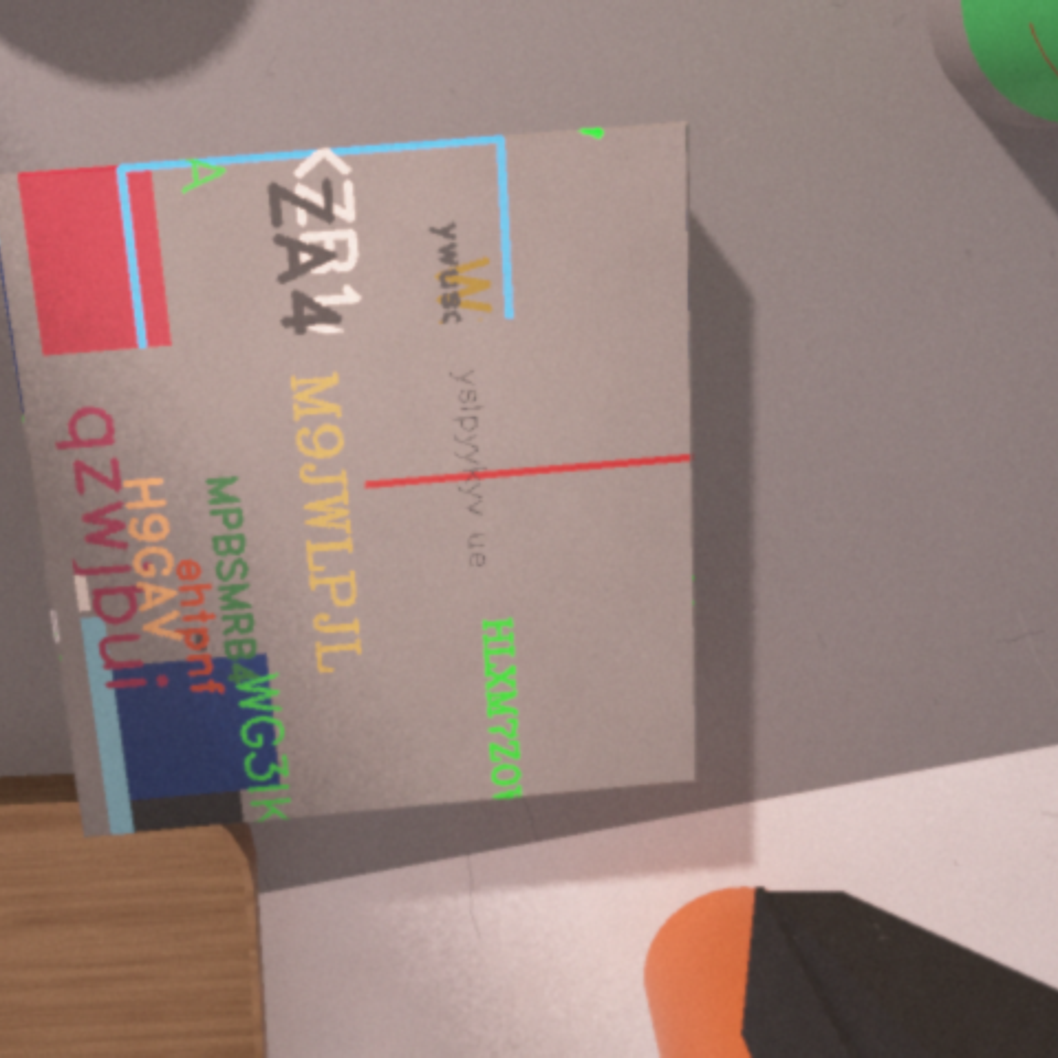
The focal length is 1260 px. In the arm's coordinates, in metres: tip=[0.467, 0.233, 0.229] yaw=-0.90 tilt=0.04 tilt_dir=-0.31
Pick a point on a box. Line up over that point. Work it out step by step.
Box: at (362, 470)
Going straight down, the gripper lands at: (339, 532)
Gap right in the picture ≈ 0.004 m
Gap up in the picture ≈ 0.012 m
Picture right, in the arm's axes = (cos(yaw), sin(yaw)) = (cos(-0.90), sin(-0.90)) = (0.622, -0.783)
Picture up, in the arm's axes = (-sin(yaw), cos(yaw)) = (0.783, 0.622)
Move = gap right × picture right + gap up × picture up = 0.004 × (0.622, -0.783) + 0.012 × (0.783, 0.622) = (0.012, 0.004) m
Goal = tip + move = (0.467, 0.233) + (0.012, 0.004) = (0.479, 0.237) m
Distance to move = √(0.012² + 0.004²) = 0.013 m
Lined up before the move (within 0.02 m)? 0.013 < 0.02, so yes
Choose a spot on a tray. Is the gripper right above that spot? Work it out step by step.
Tray: at (45, 904)
Going straight down, the gripper lands at: (339, 532)
Gap right in the picture ≈ -0.072 m
Gap up in the picture ≈ -0.104 m
Picture right, in the arm's axes = (cos(yaw), sin(yaw)) = (cos(-0.90), sin(-0.90)) = (0.622, -0.783)
Picture up, in the arm's axes = (-sin(yaw), cos(yaw)) = (0.783, 0.622)
Move = gap right × picture right + gap up × picture up = -0.072 × (0.622, -0.783) + (-0.104) × (0.783, 0.622) = (-0.126, -0.008) m
Goal = tip + move = (0.467, 0.233) + (-0.126, -0.008) = (0.341, 0.225) m
Distance to move = √((-0.126)² + (-0.008)²) = 0.126 m
Lined up (within 0.02 m)? 0.126 ≥ 0.02, so no
